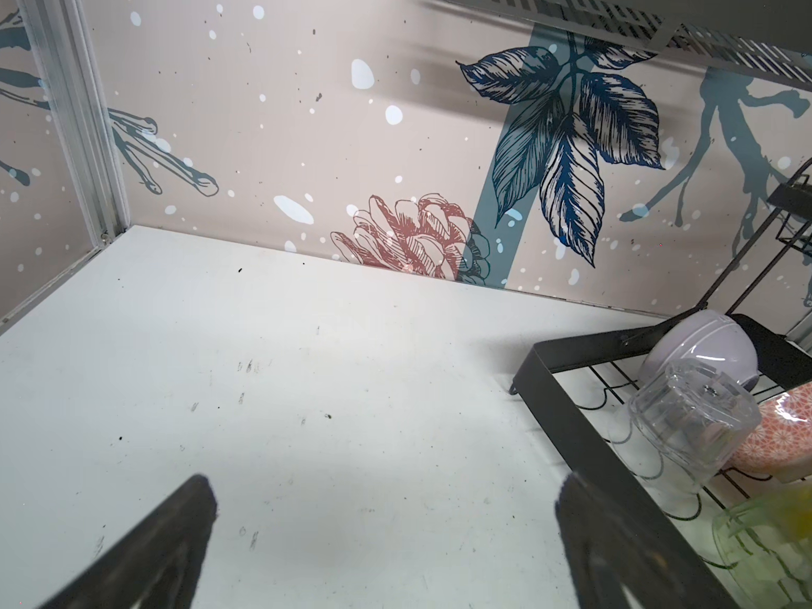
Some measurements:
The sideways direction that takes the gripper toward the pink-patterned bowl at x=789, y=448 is right.
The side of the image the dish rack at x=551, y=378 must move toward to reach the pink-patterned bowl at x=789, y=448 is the right.
